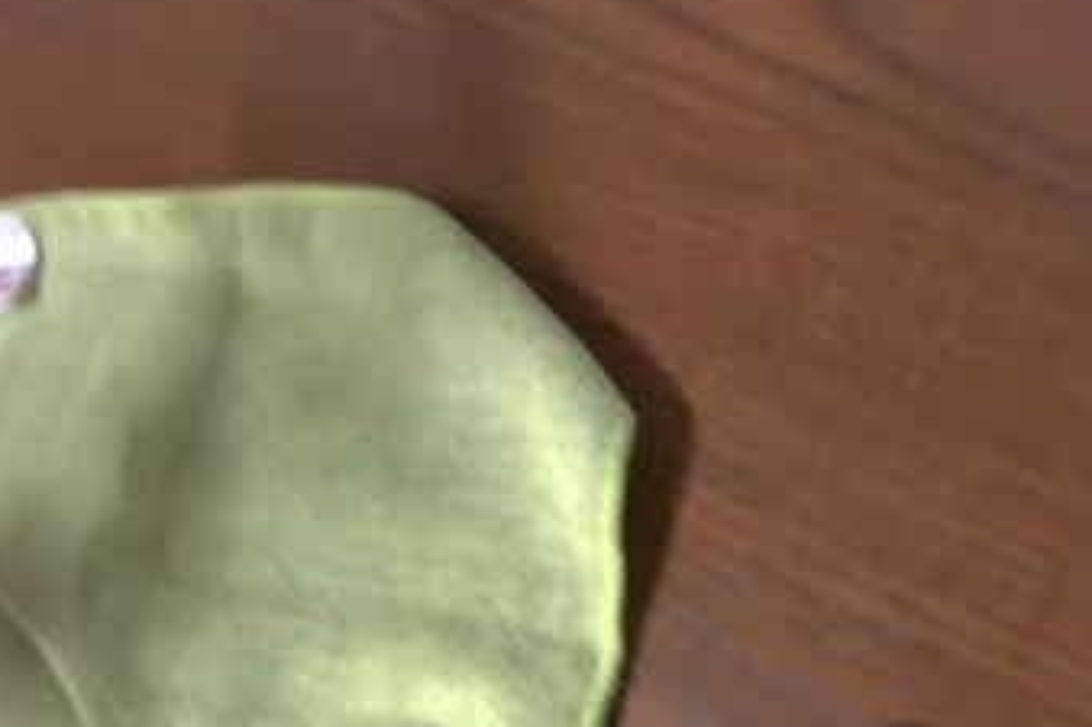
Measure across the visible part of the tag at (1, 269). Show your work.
Physical size ≈ 3.5 cm
Endpoints: (0, 312), (4, 215)
Apparent size = √((4 - 0)² + (312 - 215)²) = 97 px
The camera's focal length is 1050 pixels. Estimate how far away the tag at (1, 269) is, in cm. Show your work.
Distance from the camera = focal length · physical size / apparent size = 1050 · 3.5 / 97 = 37.9 cm
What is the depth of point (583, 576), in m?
0.27
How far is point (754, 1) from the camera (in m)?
0.32
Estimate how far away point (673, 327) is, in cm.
29.5
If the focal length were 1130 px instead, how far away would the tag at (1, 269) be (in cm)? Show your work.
Distance from the camera = focal length · physical size / apparent size = 1130 · 3.5 / 97 = 40.8 cm
